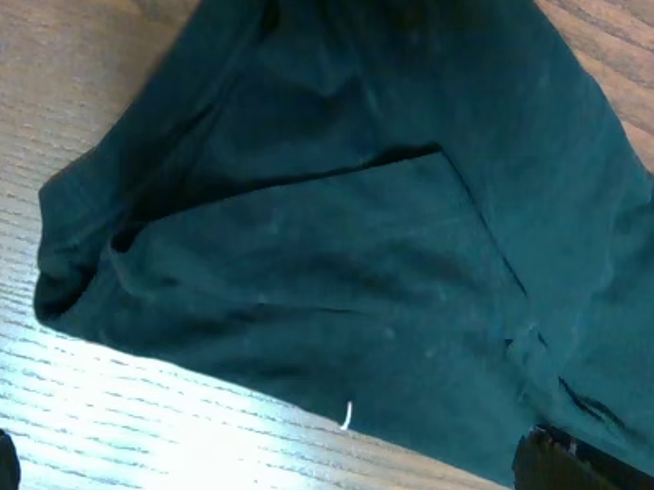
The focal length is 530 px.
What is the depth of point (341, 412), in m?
0.226
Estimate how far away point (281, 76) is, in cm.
19.3
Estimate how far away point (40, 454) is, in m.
0.215
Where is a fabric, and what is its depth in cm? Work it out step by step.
Pixel: (364, 223)
Edges: (388, 438), (537, 7)
Span in pixels = √((537 − 388)² + (438 − 7)²) = 456 px
Actual span ≈ 18.2 cm
Distance = focal length × actual span ÷ span in pixels = 530 × 18.2 ÷ 456 = 21.2 cm
